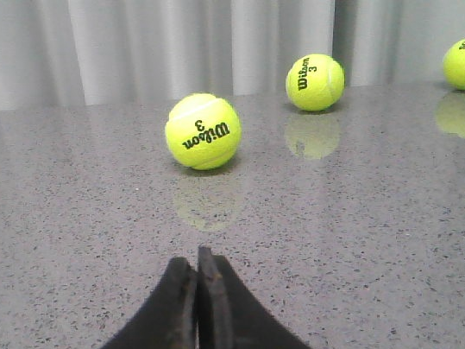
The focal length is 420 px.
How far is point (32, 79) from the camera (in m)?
0.639
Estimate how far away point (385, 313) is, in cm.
20.8
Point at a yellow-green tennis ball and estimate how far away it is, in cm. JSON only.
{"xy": [203, 130], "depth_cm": 34.6}
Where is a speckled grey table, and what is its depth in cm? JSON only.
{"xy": [32, 260], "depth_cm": 27.1}
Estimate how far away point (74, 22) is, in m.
0.598
